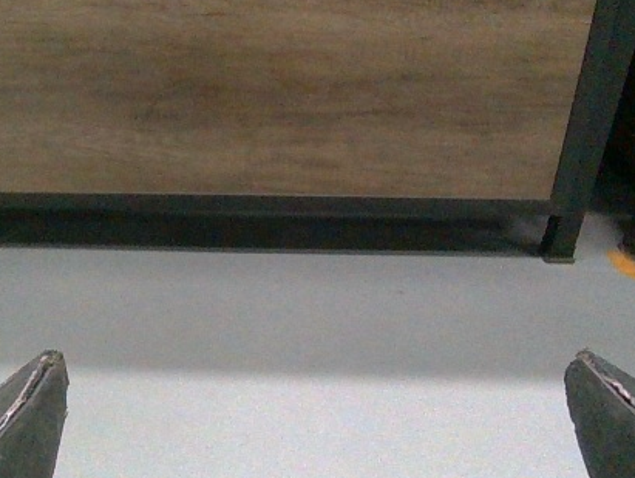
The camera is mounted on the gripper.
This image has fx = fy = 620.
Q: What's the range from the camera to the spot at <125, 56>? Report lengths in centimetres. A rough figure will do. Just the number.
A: 87
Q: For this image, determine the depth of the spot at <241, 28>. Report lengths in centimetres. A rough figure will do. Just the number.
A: 86
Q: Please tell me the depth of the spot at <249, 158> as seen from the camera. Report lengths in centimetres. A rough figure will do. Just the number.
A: 97
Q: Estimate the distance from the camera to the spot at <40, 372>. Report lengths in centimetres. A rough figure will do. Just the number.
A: 9
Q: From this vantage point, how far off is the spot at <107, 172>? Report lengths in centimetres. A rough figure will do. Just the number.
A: 97
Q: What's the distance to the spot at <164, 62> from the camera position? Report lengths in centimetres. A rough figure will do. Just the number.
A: 88
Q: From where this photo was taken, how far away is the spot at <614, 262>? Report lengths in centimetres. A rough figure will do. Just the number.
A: 109
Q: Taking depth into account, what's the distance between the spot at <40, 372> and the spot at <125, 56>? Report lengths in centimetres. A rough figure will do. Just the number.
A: 87
